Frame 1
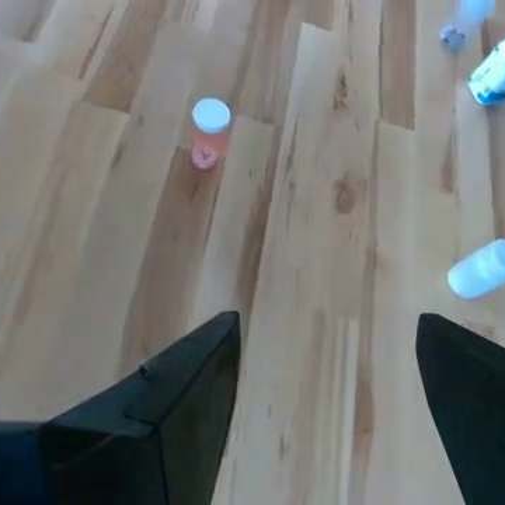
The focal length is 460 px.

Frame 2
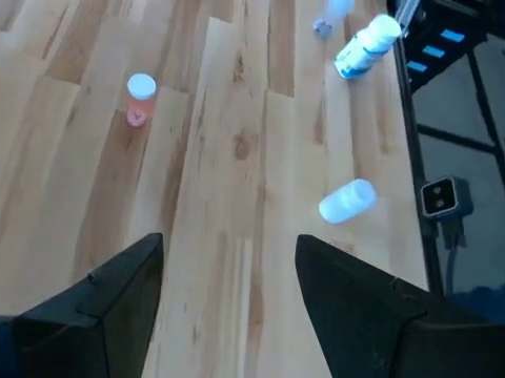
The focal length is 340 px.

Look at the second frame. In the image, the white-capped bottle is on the right.
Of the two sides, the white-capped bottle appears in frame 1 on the right.
